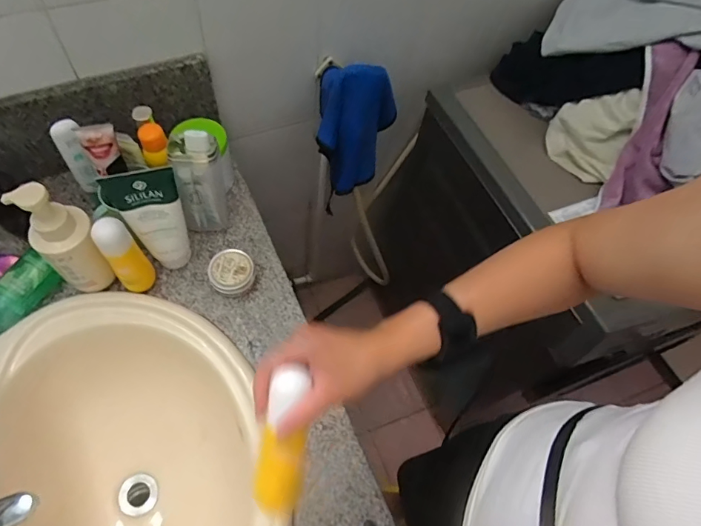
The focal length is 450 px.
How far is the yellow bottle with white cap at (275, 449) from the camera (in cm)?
40.6
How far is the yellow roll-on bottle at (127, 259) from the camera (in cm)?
62.8
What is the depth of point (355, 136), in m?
0.769
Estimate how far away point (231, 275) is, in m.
0.671
